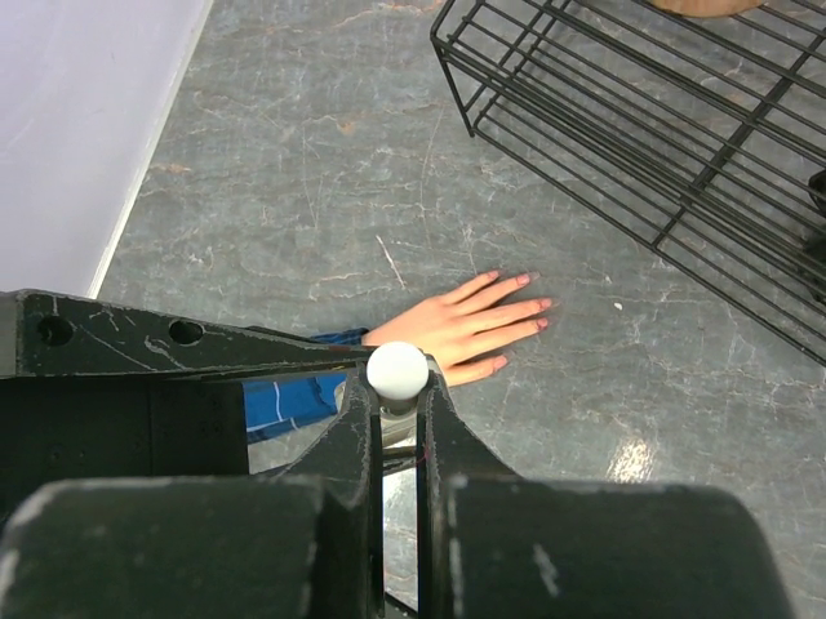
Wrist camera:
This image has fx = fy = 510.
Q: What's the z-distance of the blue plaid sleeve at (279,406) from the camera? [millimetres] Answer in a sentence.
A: The blue plaid sleeve at (279,406) sits 512 millimetres from the camera.
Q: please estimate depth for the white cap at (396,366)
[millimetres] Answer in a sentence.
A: Relative to the camera, the white cap at (396,366) sits at a depth of 131 millimetres.
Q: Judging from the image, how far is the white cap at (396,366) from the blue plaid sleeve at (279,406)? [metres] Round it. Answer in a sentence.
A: The segment joining the white cap at (396,366) and the blue plaid sleeve at (279,406) has a length of 0.41 metres.
